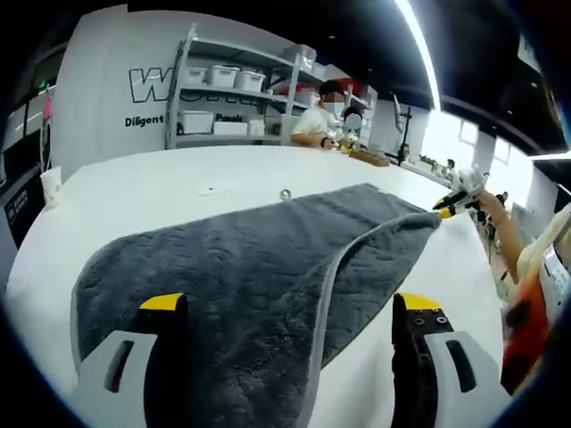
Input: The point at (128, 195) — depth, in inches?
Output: 10.8 in.
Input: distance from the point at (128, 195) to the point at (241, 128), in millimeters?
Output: 2254 mm.
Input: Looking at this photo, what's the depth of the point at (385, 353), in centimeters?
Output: 11.2 cm.
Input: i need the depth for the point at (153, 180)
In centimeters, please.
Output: 35.7 cm.
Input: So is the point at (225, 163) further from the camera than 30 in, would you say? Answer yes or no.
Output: No.
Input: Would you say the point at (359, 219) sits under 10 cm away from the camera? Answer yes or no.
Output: No.
